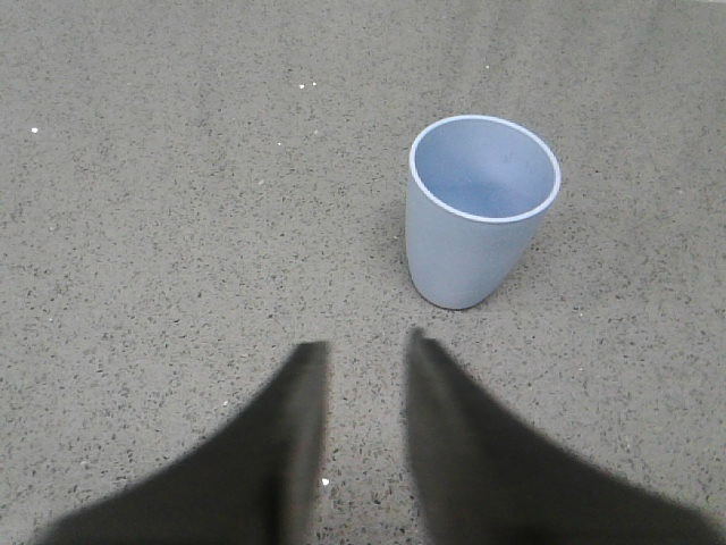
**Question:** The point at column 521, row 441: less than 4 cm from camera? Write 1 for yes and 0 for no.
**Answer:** 0

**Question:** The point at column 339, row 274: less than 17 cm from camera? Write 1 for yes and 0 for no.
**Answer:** 0

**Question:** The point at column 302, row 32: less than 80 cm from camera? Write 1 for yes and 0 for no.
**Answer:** 1

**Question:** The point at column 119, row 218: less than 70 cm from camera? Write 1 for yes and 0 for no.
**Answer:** 1

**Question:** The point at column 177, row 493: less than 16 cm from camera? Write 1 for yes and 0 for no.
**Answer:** 1

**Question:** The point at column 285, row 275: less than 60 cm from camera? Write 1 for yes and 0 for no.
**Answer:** 1

